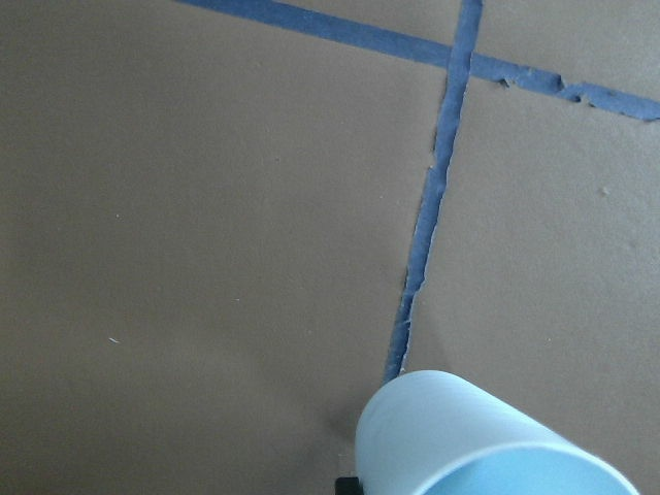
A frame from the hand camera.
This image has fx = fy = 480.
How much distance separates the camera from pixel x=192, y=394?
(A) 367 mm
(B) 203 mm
(B) 203 mm
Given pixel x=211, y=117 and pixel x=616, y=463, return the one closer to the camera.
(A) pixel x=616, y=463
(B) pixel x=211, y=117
(B) pixel x=211, y=117
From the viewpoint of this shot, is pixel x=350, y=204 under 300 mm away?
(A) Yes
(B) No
(A) Yes
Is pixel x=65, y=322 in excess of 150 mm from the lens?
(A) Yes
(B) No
(A) Yes
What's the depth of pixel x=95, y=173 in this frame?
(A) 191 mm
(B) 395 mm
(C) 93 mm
(A) 191 mm
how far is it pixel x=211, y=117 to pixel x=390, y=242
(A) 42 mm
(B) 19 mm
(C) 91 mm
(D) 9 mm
(C) 91 mm
